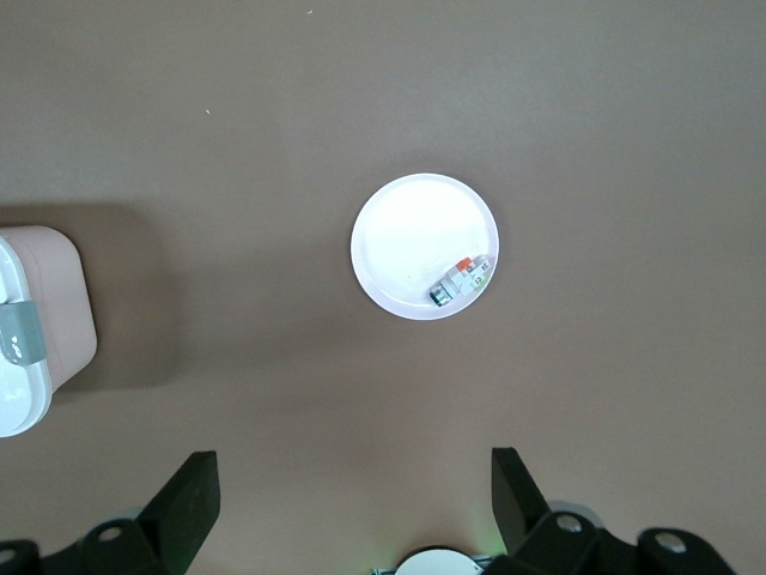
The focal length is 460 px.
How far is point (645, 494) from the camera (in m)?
0.680
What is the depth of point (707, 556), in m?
0.092
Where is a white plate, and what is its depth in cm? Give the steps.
Pixel: (424, 222)
Edges: (351, 246), (498, 246)
Apparent size = 498 - 351 = 147 px
Physical size ≈ 18.5 cm
Depth = focal length * physical size / apparent size = 460 * 18.5 / 147 = 57.9 cm
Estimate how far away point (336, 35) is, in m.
0.537
